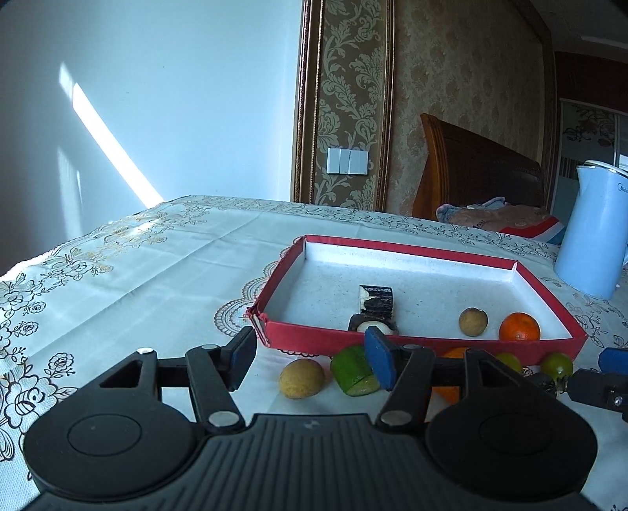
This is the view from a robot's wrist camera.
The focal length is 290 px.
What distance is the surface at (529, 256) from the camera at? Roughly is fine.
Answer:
It's 48cm away.
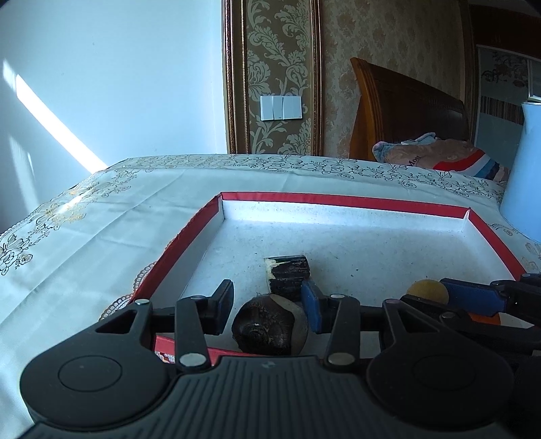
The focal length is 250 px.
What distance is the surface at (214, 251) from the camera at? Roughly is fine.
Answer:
It's 24cm away.
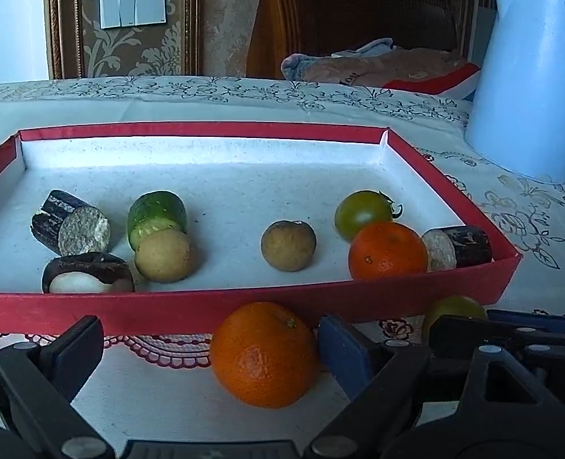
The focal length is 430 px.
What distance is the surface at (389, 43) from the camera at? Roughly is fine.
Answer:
It's 160cm away.
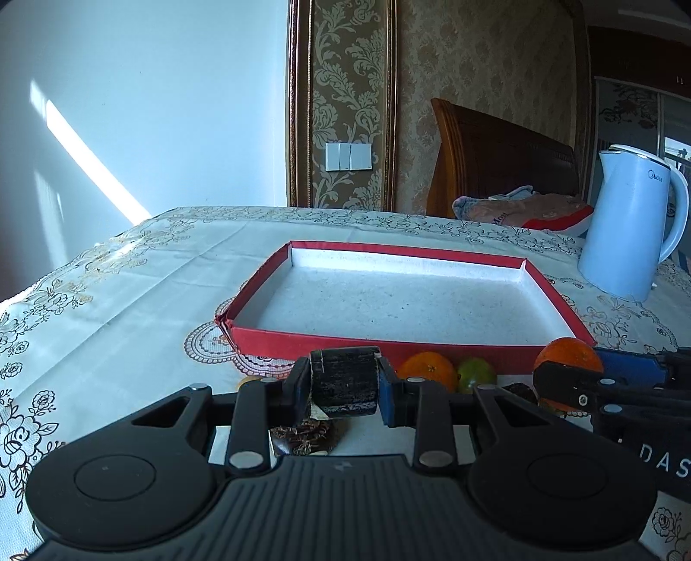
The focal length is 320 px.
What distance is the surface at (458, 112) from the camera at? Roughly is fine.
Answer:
It's 115cm away.
